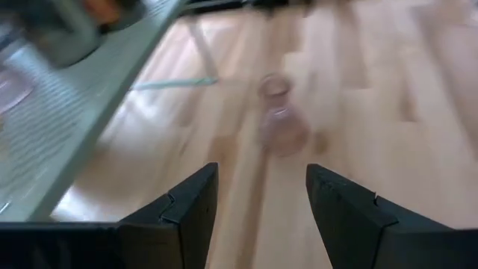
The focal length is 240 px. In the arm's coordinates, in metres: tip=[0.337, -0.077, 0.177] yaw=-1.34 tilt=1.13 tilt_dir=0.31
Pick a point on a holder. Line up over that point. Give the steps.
Holder: at (280, 123)
Spot straight below the gripper: below the picture
Error right in the picture ≈ 0.019 m
Error up in the picture ≈ 0.166 m
Picture right, in the arm's axes = (cos(yaw), sin(yaw)) = (cos(-1.34), sin(-1.34)) = (0.229, -0.973)
Picture up, in the arm's axes = (-sin(yaw), cos(yaw)) = (0.973, 0.229)
Move = error right · picture right + error up · picture up = 0.019 · (0.229, -0.973) + 0.166 · (0.973, 0.229) = (0.166, 0.020) m
New position = tip + move = (0.337, -0.077) + (0.166, 0.020) = (0.503, -0.057) m
Length of the move = √(0.166² + 0.020²) = 0.167 m
Lined up already (within 0.02 m)? 0.167 ≥ 0.02, so no
